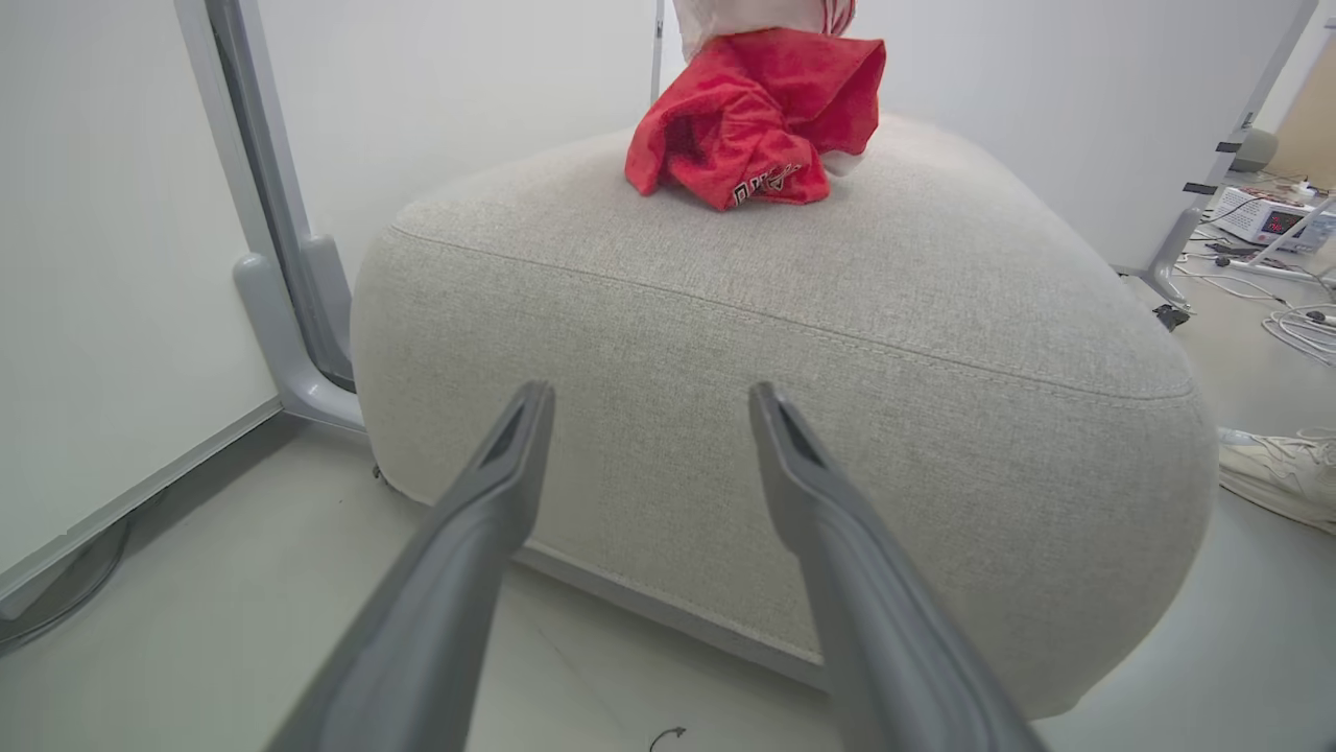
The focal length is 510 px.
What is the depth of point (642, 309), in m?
0.283
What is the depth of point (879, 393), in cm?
25.0
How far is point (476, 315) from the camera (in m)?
0.315
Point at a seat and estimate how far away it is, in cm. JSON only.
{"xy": [783, 344], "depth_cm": 26.3}
